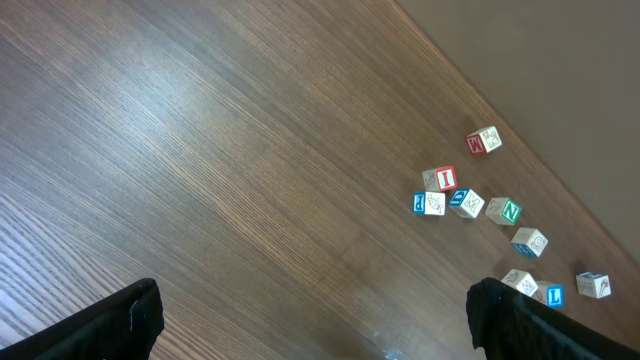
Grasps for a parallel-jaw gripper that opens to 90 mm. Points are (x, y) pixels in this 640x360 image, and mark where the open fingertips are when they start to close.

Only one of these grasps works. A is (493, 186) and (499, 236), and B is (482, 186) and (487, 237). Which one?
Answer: A

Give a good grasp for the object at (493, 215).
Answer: [[489, 226], [505, 195]]

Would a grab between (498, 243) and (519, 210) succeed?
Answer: No

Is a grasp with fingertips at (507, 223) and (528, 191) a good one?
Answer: No

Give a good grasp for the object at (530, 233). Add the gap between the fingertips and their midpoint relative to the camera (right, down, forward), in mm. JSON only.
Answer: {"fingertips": [[509, 254], [529, 221]], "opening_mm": 65, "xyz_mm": [303, 86, 492]}

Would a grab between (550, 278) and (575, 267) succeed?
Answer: No

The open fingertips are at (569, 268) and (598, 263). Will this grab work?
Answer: No

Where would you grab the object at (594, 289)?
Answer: [[582, 263], [588, 302]]

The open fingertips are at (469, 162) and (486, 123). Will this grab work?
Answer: Yes

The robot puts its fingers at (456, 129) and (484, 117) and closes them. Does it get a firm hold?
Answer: No

